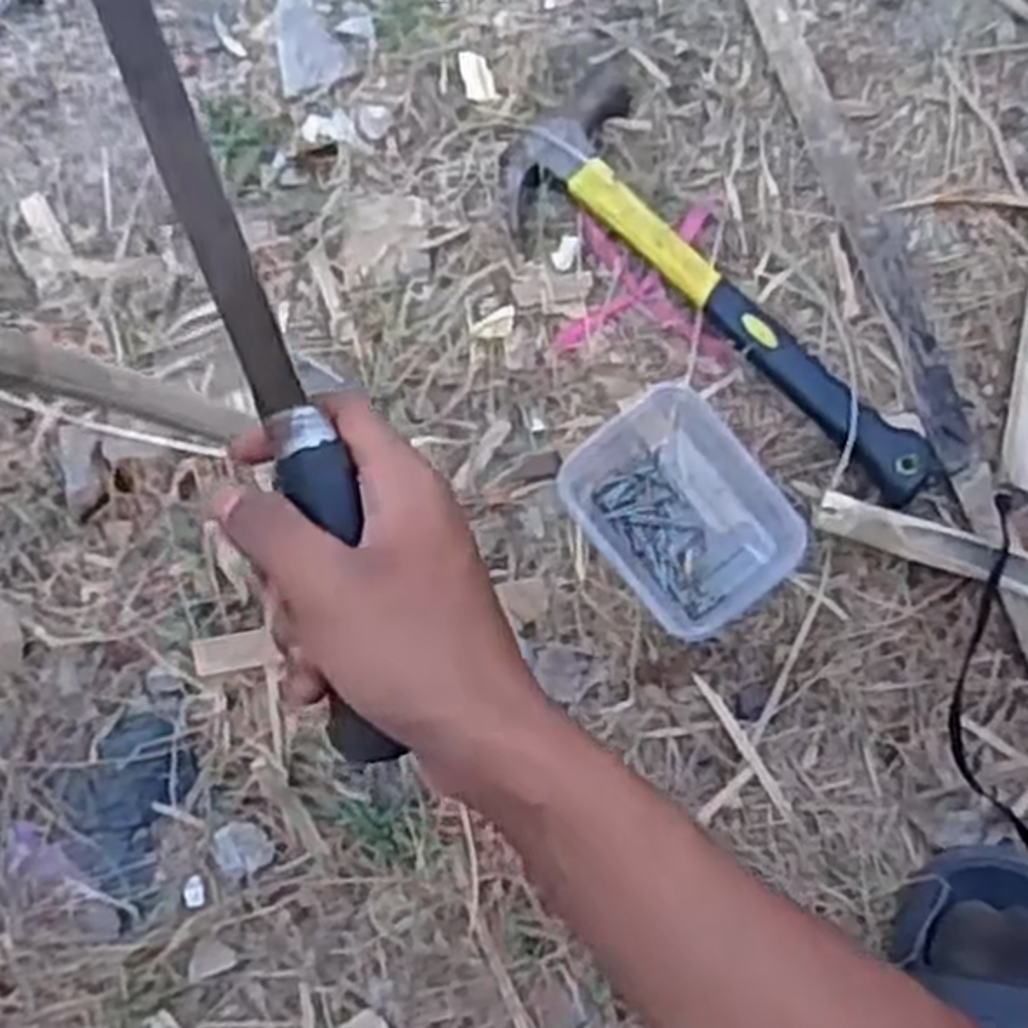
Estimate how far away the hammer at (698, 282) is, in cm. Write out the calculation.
Edges: (567, 102), (902, 509)
Actual size parallel to the image plane ~ 26.2 cm
Size in pixels = sqrt((902 - 567)**2 + (509 - 102)**2) = 527 px
Focal length ~ 1290 px
Depth = focal length * actual size / size in pixels = 1290 * 26.2 / 527 = 64.1 cm
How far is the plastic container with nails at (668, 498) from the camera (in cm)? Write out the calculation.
Edges: (606, 421), (757, 603)
Actual size parallel to the image plane ~ 11.5 cm
Size in pixels = sqrt((757 - 606)**2 + (603 - 421)**2) = 236 px
Depth = focal length * actual size / size in pixels = 1290 * 11.5 / 236 = 62.9 cm
